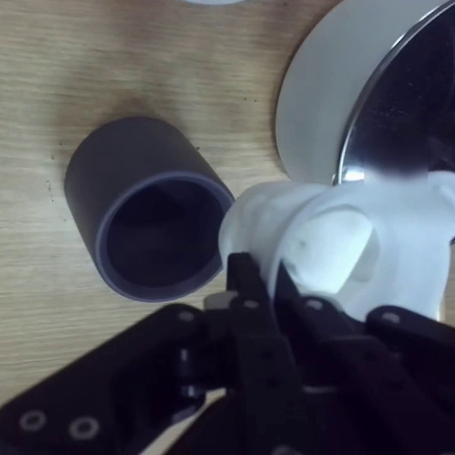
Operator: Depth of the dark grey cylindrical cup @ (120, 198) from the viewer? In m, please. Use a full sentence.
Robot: Along the camera's viewing axis, the dark grey cylindrical cup @ (120, 198) is 0.228 m out.
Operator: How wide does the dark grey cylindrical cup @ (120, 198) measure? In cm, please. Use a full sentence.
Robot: To grasp the dark grey cylindrical cup @ (120, 198), the gripper must open about 7.8 cm.
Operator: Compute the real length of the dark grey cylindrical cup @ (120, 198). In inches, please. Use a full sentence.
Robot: In the real world, the longest dimension of the dark grey cylindrical cup @ (120, 198) is about 4.6 in.
